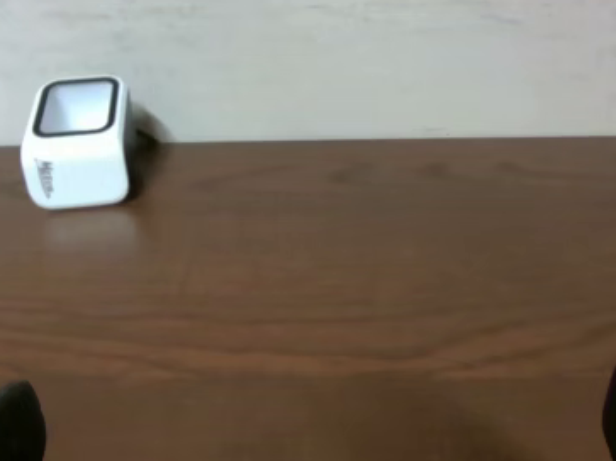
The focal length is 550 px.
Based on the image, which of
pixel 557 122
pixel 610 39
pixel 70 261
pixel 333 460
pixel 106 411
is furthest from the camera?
pixel 557 122

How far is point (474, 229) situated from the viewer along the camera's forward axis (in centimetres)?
43.6

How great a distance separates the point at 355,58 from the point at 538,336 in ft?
1.097

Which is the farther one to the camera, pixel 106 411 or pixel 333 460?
pixel 106 411

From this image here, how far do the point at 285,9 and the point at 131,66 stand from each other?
172 mm

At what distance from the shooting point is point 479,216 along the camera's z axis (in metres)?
0.453

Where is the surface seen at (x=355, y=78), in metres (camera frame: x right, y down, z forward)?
(0.049, -0.155, 0.560)

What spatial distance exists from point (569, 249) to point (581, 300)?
0.199 feet

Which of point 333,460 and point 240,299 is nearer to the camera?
point 333,460

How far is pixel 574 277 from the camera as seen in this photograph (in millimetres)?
380

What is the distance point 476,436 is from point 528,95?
39.9 centimetres

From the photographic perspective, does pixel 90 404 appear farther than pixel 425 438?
Yes

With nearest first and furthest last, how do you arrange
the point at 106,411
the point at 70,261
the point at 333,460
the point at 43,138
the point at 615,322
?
the point at 333,460
the point at 106,411
the point at 615,322
the point at 70,261
the point at 43,138

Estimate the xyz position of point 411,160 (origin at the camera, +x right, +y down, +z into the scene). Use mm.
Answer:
(103, -70, 546)

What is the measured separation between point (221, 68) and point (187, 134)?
0.086 metres

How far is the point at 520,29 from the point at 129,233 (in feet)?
1.339

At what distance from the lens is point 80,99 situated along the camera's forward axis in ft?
1.671

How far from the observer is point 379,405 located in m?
0.294

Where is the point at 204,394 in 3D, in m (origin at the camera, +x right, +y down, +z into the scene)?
(-0.057, 0.090, 0.305)

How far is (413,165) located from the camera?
1.767ft

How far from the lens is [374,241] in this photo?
16.84 inches

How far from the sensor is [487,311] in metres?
0.354

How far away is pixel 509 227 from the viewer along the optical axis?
0.436 meters
